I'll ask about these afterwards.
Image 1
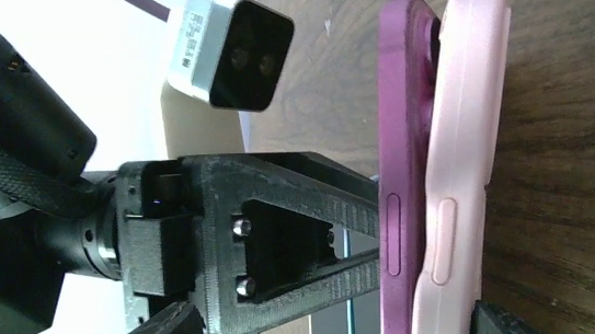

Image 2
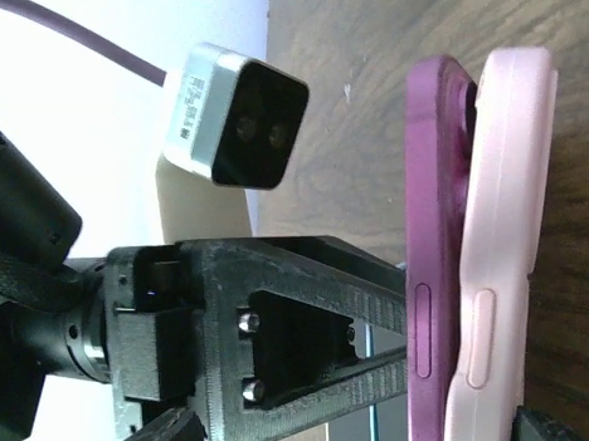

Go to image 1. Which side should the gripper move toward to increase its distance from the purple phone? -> left
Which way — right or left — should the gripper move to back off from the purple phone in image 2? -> left
